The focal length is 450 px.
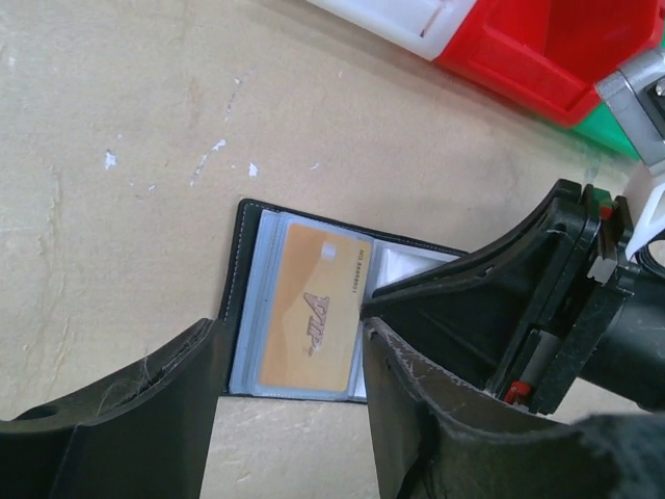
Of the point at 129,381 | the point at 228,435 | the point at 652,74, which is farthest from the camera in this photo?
the point at 228,435

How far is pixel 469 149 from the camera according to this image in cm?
30.9

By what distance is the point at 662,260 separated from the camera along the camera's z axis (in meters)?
0.406

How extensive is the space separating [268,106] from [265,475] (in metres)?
0.203

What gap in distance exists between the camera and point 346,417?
26.5 cm

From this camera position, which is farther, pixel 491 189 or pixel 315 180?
pixel 491 189

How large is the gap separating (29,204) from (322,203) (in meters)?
0.146

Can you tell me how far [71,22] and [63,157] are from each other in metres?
0.064

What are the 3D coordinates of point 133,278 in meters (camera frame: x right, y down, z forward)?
(-0.097, 0.014, 0.214)

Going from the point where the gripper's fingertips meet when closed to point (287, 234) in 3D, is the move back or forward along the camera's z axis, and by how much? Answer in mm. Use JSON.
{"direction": "forward", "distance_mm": 89}

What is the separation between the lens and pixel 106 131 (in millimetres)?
210

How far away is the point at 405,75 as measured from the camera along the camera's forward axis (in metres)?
0.287

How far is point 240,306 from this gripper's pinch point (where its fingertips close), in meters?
0.093

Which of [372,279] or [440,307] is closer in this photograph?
[440,307]

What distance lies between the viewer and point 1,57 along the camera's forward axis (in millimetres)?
191

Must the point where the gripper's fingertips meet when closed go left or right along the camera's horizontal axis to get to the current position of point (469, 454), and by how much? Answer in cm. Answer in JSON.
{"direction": "right", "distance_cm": 3.0}

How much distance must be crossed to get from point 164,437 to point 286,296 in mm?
149

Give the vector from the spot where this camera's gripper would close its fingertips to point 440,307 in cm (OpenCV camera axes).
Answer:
(6.6, 0.2, 7.4)

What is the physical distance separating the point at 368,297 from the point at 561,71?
0.187 meters

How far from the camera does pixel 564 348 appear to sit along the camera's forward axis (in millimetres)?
180

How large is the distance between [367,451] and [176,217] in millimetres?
178

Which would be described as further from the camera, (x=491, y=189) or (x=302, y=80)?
(x=491, y=189)

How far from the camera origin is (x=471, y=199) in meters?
0.309

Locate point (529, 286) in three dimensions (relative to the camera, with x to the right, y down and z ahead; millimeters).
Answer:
(83, 16, 191)

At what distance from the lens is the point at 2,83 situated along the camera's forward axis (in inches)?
7.53

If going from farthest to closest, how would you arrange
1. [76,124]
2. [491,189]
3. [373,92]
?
[491,189]
[373,92]
[76,124]

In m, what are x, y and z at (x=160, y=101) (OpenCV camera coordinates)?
(-0.086, -0.074, 0.221)
